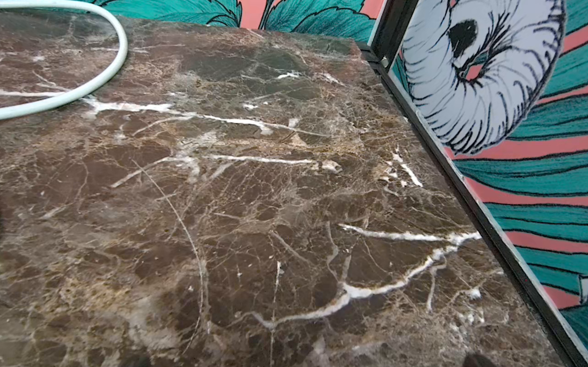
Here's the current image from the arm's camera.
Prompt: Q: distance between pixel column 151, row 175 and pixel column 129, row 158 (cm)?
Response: Going straight from pixel column 151, row 175 to pixel column 129, row 158 covers 2.3 centimetres.

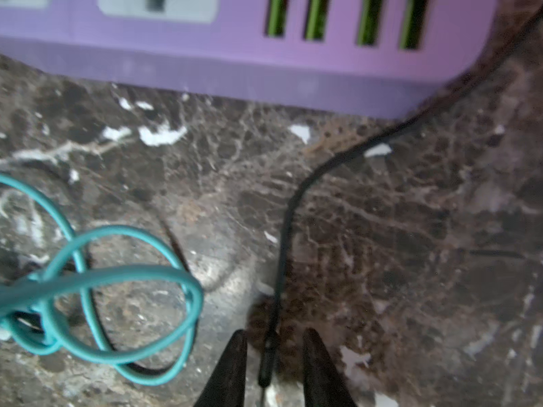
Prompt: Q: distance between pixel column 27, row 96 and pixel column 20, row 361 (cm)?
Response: Going straight from pixel column 27, row 96 to pixel column 20, row 361 covers 13.1 centimetres.

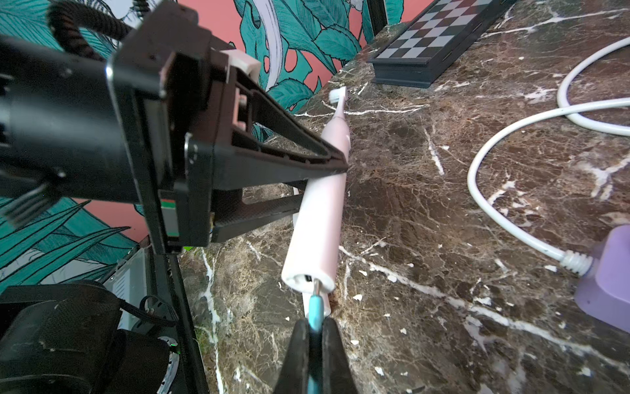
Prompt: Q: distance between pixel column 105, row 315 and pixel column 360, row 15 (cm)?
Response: Going straight from pixel column 105, row 315 to pixel column 360, row 15 covers 74.5 centimetres.

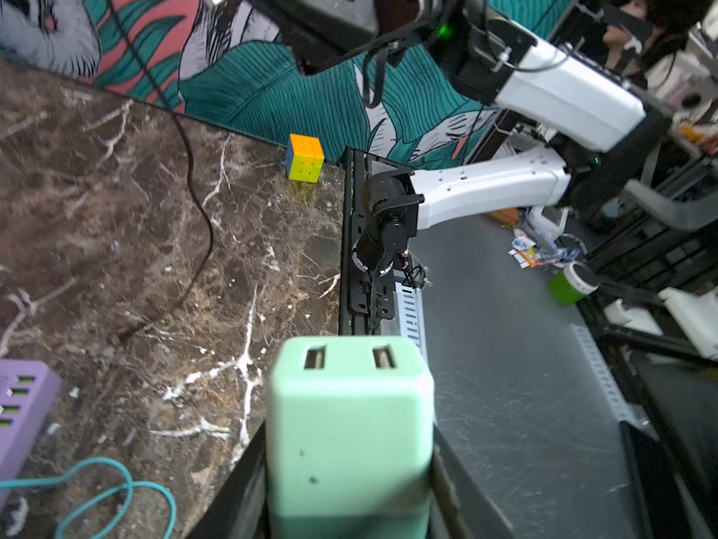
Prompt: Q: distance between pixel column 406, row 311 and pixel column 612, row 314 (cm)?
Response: Going straight from pixel column 406, row 311 to pixel column 612, row 314 covers 52.1 centimetres.

